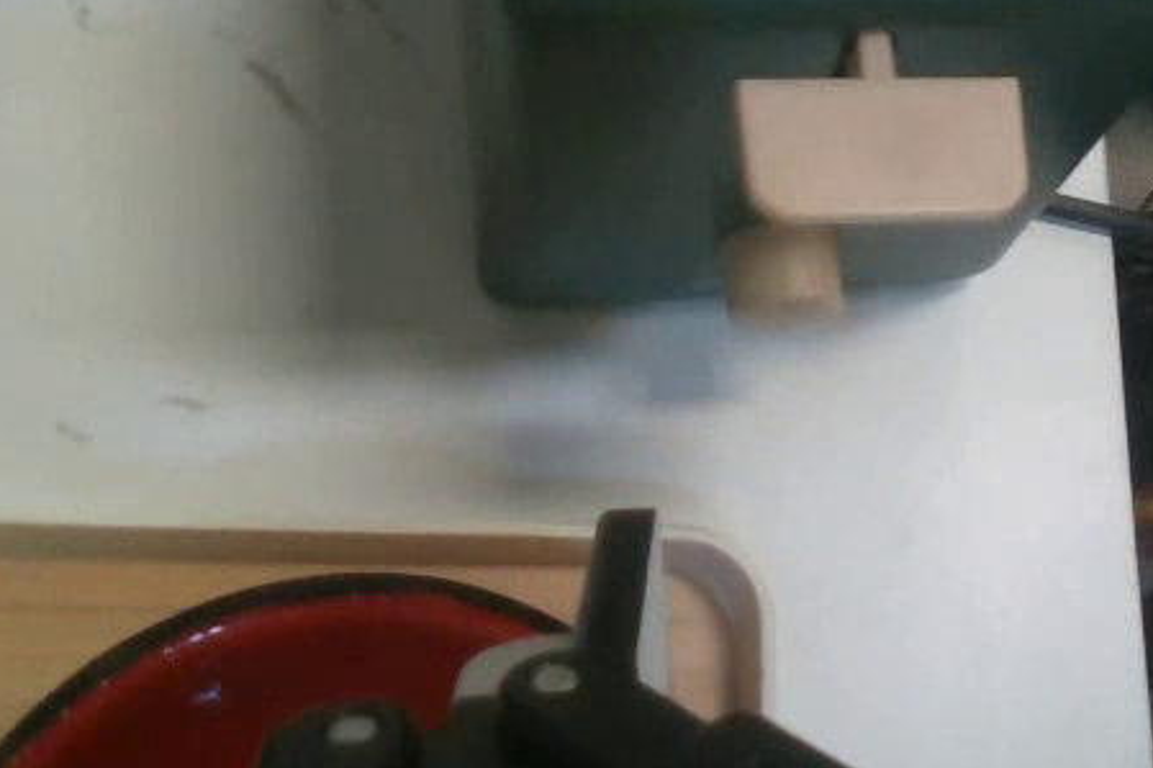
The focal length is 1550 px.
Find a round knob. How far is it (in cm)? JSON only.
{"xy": [784, 270], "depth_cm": 33.9}
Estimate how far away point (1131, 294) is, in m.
0.719
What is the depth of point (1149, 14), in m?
0.275
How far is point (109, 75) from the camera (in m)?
0.392
